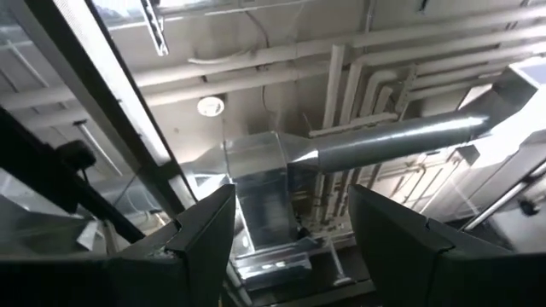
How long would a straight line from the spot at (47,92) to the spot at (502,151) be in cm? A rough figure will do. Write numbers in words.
Three hundred eighty-four centimetres
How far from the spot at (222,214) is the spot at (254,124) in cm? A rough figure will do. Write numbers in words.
Two hundred forty centimetres
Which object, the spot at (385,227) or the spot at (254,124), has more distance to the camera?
The spot at (254,124)
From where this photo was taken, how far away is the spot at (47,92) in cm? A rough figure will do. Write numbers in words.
One hundred seventy-nine centimetres
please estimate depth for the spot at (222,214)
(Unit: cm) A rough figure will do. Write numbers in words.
Eight centimetres
